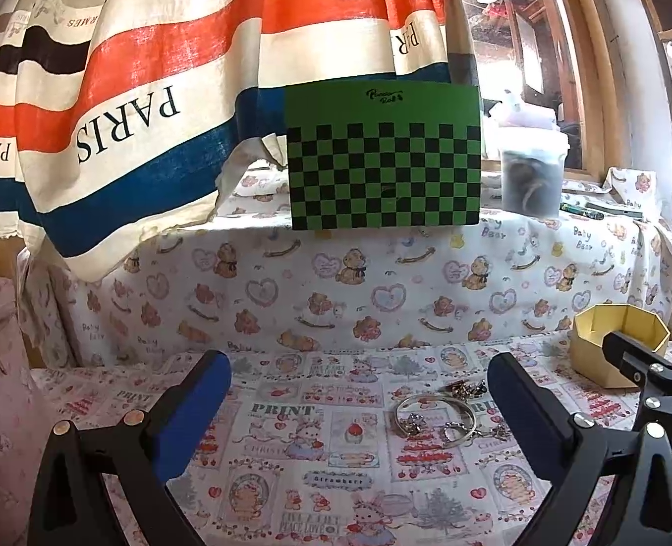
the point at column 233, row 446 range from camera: 19.7 cm.
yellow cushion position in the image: No yellow cushion visible.
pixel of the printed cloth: column 309, row 474
